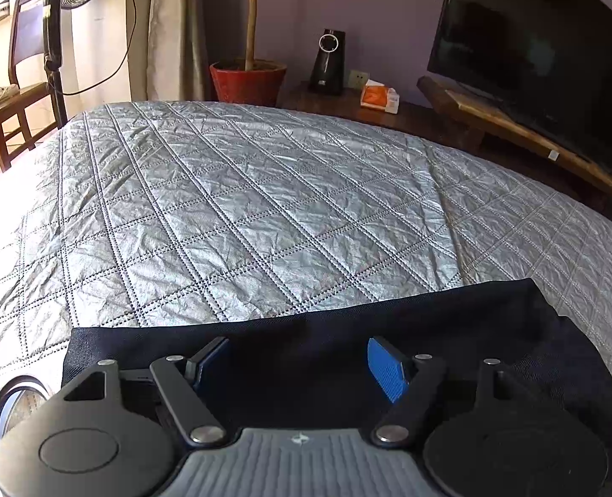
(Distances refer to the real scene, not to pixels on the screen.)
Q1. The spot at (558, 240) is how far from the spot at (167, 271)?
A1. 487 mm.

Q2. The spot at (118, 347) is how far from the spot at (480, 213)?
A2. 395 mm.

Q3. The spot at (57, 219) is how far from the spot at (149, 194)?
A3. 107 mm.

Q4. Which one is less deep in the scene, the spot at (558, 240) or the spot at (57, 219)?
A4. The spot at (57, 219).

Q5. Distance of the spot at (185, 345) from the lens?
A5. 156 mm.

